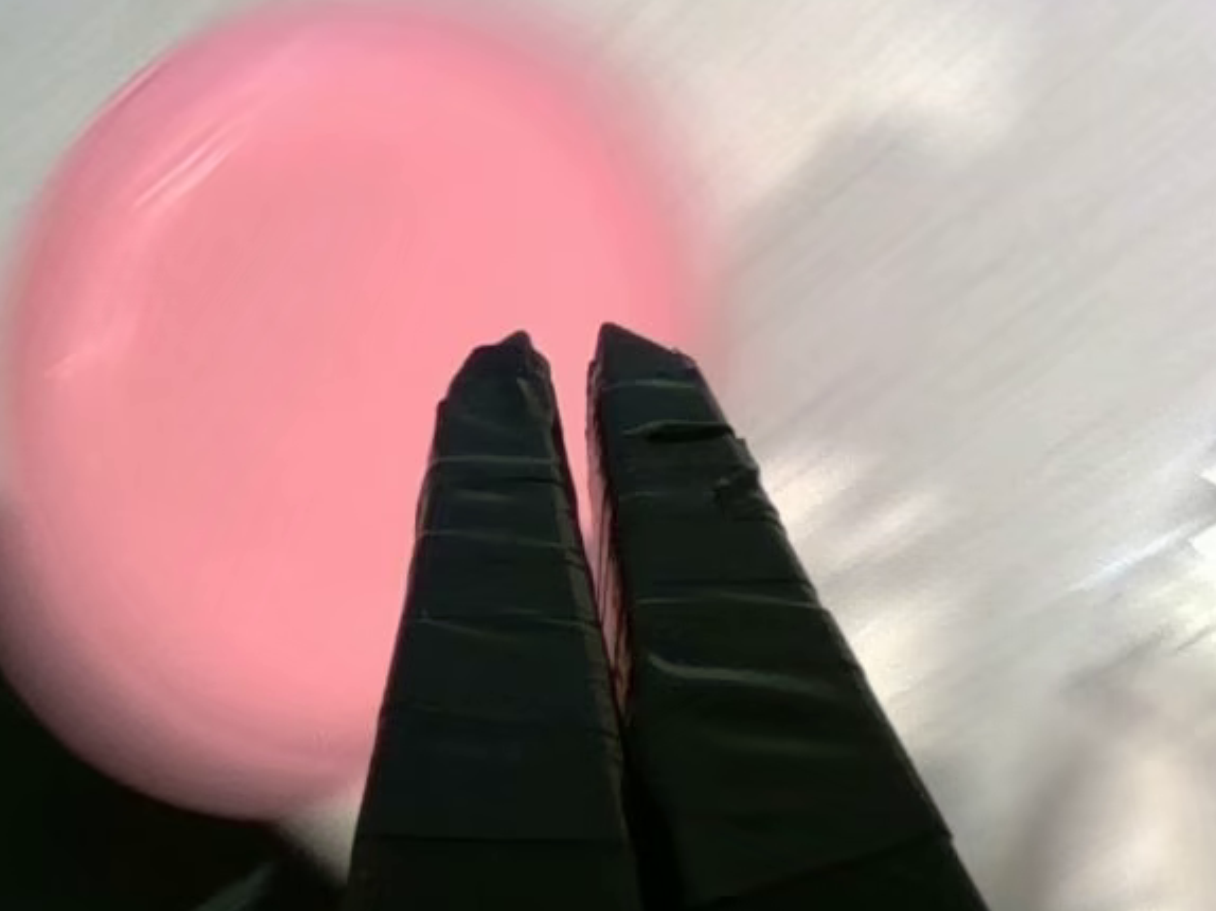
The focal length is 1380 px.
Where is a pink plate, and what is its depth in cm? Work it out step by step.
Location: (359, 191)
Endpoints: (30, 700), (549, 36)
Apparent span = sqrt((549 - 30)**2 + (700 - 36)**2) = 843 px
Actual span ~ 22.1 cm
Depth = focal length * actual span / apparent span = 1380 * 22.1 / 843 = 36.2 cm
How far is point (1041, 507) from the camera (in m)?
0.285
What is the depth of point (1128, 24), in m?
0.292
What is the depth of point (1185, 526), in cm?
27.5
